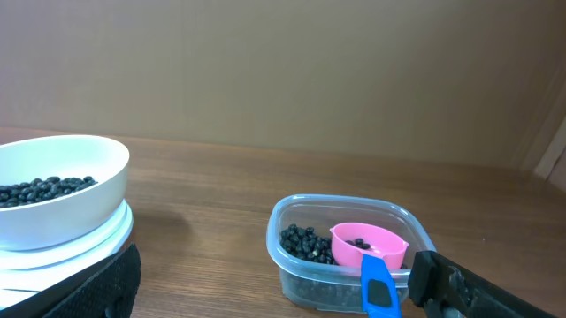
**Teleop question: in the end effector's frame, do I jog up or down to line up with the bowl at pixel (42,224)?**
For pointing at the bowl at pixel (42,224), the required vertical shift in gripper coordinates is down.

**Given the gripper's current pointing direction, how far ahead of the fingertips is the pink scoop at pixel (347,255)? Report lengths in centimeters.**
Close to 13.8 cm.

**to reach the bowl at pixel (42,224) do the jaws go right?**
no

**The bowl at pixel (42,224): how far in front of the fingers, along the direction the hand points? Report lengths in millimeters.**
Roughly 132 mm.

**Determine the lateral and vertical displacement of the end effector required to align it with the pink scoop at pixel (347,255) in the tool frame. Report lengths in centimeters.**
Shift 6.3 cm to the right and 12.6 cm down.

